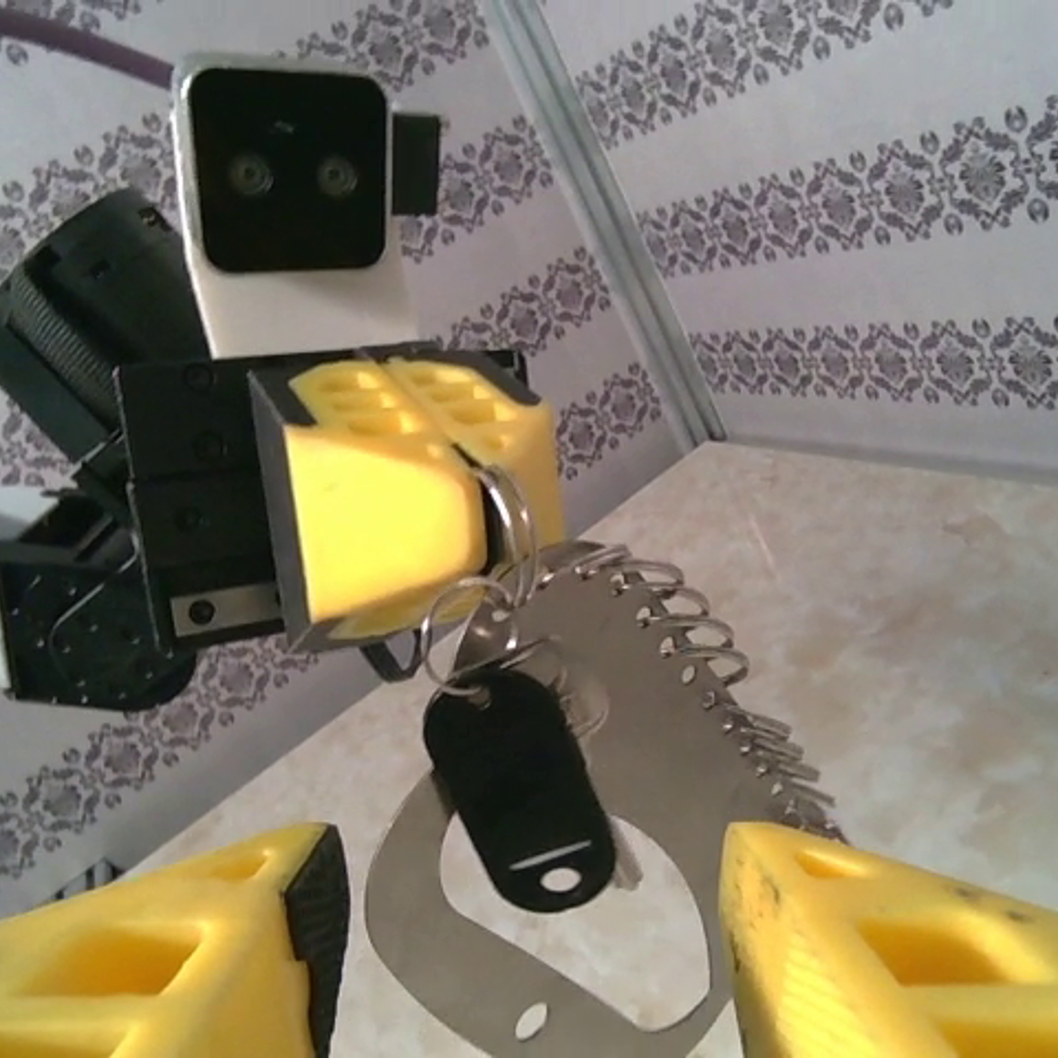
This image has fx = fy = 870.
I'm wondering whether the black-headed key @ 516,783 is less wide than 1 centimetre.
no
Give me the range from the camera to the black-headed key @ 516,783.
Somewhere near 15 centimetres.
